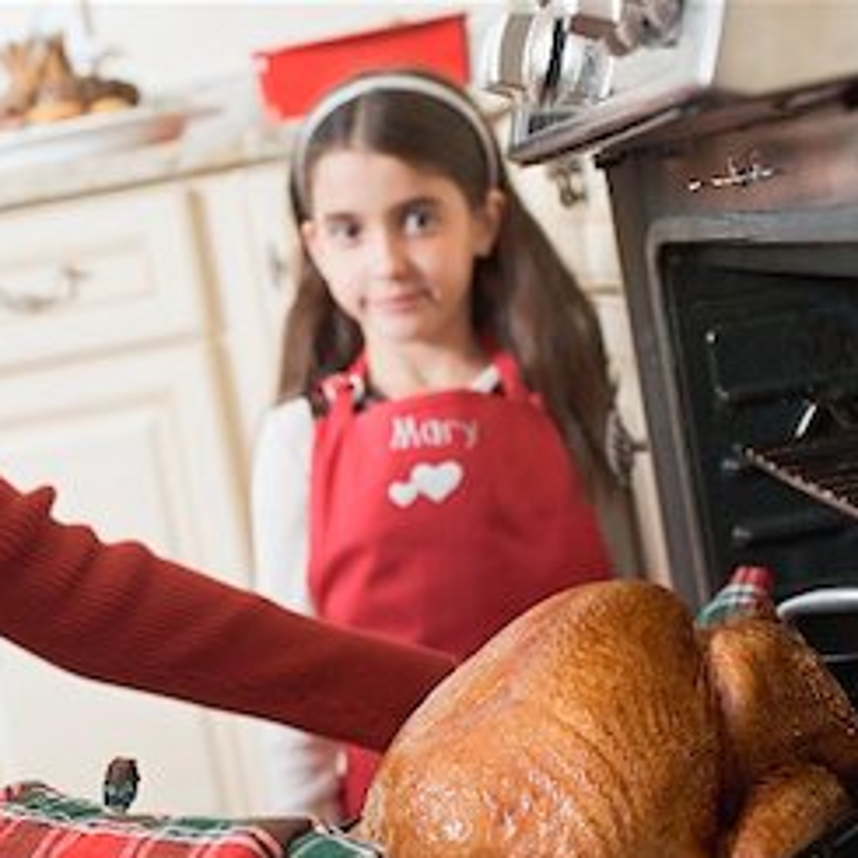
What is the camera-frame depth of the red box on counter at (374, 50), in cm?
251.9
